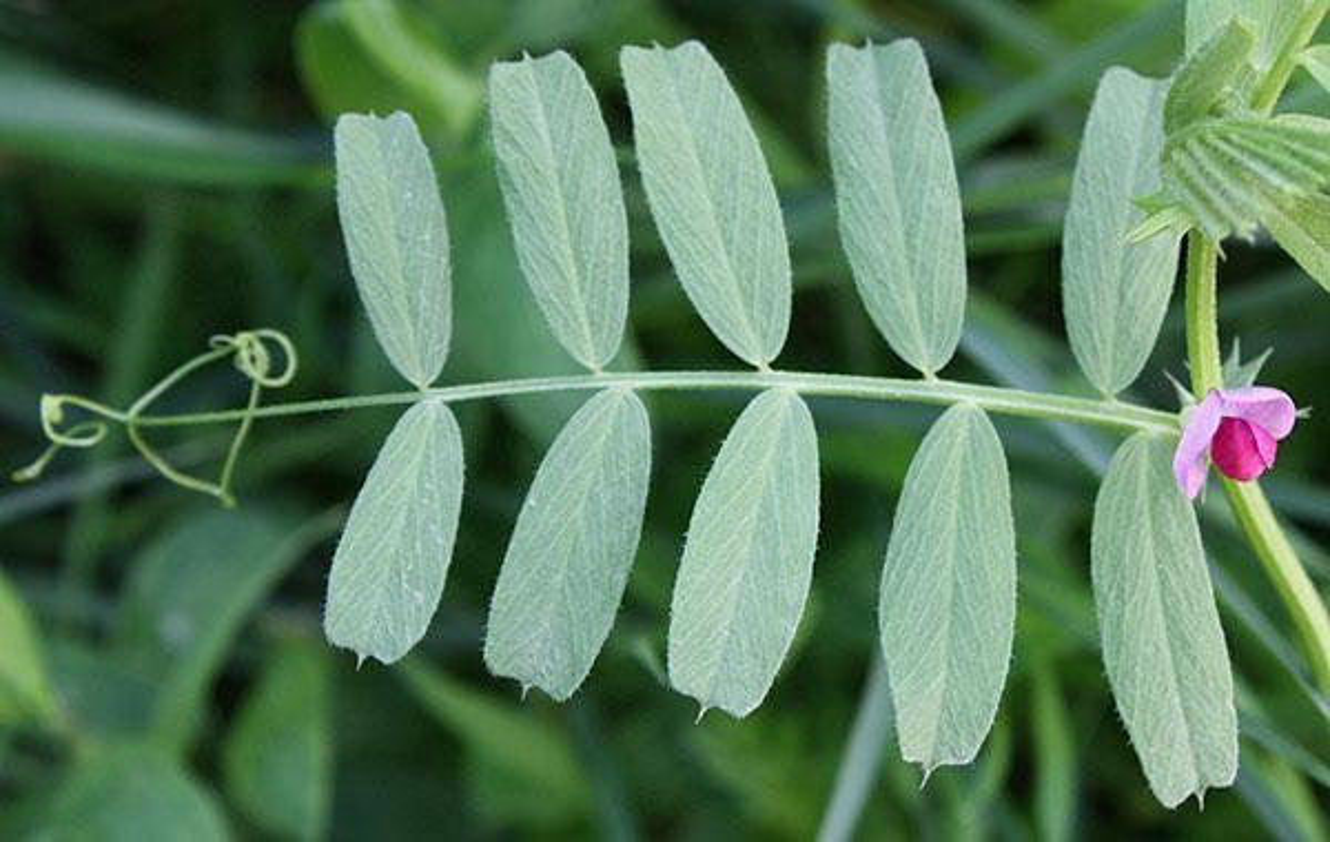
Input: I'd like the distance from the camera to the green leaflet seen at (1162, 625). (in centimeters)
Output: 17.0 cm
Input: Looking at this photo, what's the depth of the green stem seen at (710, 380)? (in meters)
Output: 0.174 m
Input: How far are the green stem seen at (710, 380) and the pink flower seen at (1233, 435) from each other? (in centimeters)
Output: 3.2 cm
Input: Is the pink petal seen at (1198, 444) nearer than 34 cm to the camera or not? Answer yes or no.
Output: yes
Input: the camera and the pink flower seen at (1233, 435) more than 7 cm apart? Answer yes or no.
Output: yes
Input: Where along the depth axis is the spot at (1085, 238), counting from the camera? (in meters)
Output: 0.181 m
